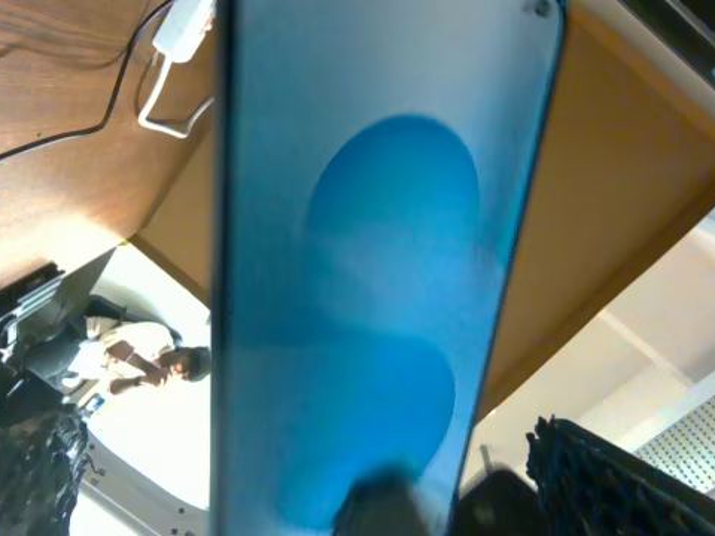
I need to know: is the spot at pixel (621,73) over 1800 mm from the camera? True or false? False
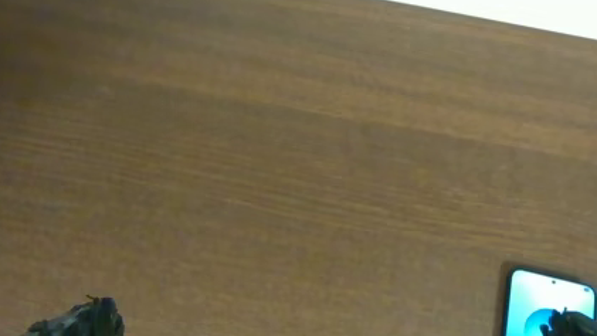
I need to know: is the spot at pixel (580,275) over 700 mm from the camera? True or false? False
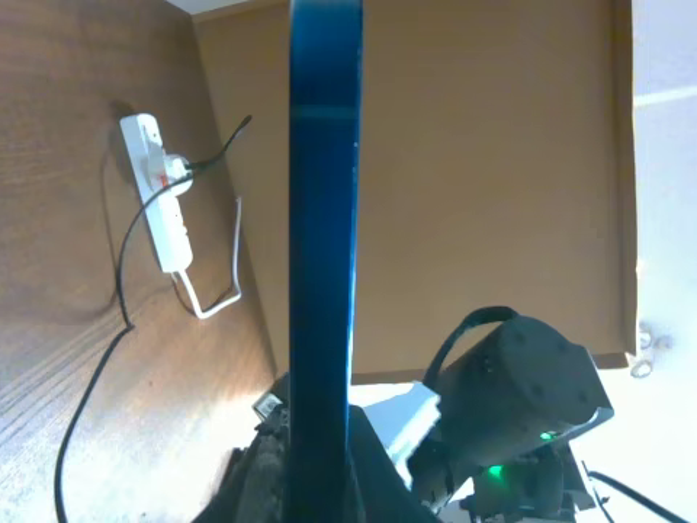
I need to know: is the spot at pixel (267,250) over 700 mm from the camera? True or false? True
